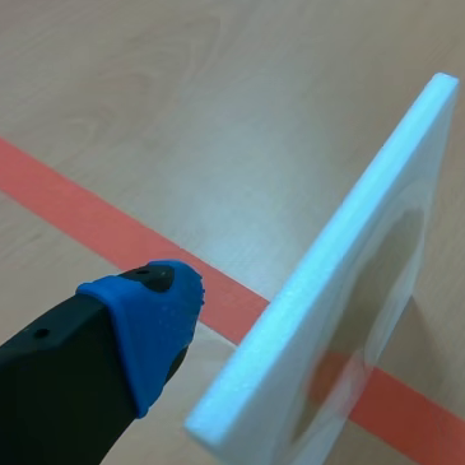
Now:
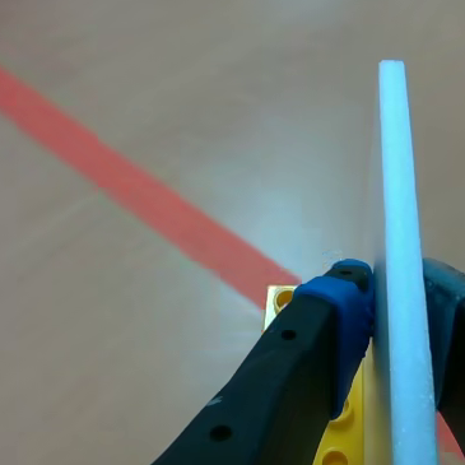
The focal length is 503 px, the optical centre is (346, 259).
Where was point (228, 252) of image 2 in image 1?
[89, 236]
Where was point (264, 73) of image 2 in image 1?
[128, 34]
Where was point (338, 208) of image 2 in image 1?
[211, 176]
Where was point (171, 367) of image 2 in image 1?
hidden
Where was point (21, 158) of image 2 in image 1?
out of view
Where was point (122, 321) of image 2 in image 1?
out of view
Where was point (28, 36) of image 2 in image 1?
out of view
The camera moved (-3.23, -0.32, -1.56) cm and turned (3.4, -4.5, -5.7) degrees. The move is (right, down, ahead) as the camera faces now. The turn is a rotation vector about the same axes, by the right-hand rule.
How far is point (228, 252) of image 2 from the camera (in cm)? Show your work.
Match in image 1: (89, 236)
Lens distortion: small
With the camera's turn undone = (89, 236) rotated by (-3.4, 4.5, 5.7) degrees = (139, 244)
Parallax in x = 139 - 228 = -89 px
Pixels from centre = 139 - 346 = -207 px
Depth = (focal length * move right - pixels from centre * move ahead) / parallax = (503 * (-3.23) - (-207) * (-1.56)) / (-89) = (-1624.69 - 322.92) / (-89) = -1947.61 / (-89) = 21.9 cm
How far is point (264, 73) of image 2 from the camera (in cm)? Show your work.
Match in image 1: (128, 34)
Lens distortion: small
With the camera's turn undone = (128, 34) rotated by (-3.4, 4.5, 5.7) degrees = (199, 57)
Parallax in x = 199 - 264 = -65 px
Pixels from centre = 199 - 346 = -147 px
Depth = (focal length * move right - pixels from centre * move ahead) / parallax = (503 * (-3.23) - (-147) * (-1.56)) / (-65) = (-1624.69 - 229.32) / (-65) = -1854.01 / (-65) = 28.5 cm
